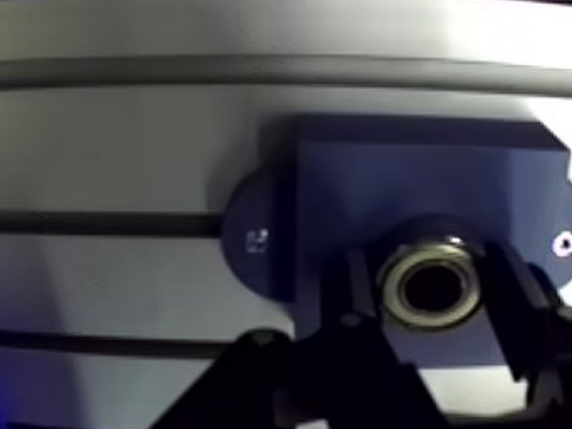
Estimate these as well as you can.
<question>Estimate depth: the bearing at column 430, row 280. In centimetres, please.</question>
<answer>17.6 cm</answer>
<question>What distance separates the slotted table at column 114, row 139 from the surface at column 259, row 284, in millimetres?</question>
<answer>62 mm</answer>
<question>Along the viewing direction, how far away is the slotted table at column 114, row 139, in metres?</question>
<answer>0.189 m</answer>
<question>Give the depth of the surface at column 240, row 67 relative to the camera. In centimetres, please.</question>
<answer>18.4 cm</answer>
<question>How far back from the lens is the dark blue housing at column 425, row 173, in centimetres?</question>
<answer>16.9 cm</answer>
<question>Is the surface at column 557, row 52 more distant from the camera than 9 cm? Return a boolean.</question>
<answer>True</answer>
